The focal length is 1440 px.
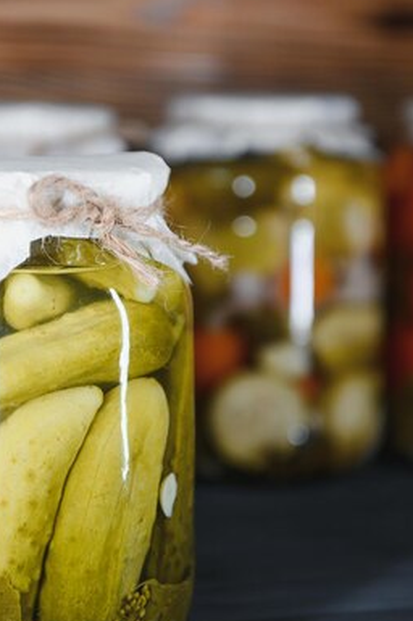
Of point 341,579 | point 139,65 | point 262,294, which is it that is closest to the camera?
point 341,579

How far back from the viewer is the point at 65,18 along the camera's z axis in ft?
3.93

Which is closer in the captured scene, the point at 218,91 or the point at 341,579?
the point at 341,579

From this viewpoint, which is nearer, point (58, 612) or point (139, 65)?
point (58, 612)

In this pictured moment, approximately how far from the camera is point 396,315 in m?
1.12

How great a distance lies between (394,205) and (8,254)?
1.82 feet

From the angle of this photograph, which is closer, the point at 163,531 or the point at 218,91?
the point at 163,531

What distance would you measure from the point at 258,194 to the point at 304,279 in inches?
2.8

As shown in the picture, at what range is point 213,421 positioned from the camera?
3.38 feet

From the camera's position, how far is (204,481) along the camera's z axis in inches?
41.6

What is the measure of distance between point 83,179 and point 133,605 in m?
0.20

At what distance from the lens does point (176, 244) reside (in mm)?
678

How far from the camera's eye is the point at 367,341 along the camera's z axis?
1.07 metres

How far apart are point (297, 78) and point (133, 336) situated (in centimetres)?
64

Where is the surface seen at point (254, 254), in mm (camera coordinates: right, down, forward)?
(34, -40, 1025)

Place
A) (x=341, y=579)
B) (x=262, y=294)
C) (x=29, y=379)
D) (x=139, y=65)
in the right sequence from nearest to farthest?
(x=29, y=379)
(x=341, y=579)
(x=262, y=294)
(x=139, y=65)

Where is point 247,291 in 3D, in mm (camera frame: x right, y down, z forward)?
(29, -14, 1030)

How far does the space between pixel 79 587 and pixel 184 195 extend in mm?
439

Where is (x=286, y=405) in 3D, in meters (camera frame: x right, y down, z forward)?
(0.06, 0.07, 1.03)

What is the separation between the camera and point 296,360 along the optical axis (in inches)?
40.8

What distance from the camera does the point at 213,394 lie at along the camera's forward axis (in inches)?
40.5

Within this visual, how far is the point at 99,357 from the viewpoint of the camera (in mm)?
644

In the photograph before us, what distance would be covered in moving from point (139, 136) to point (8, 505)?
21.0 inches
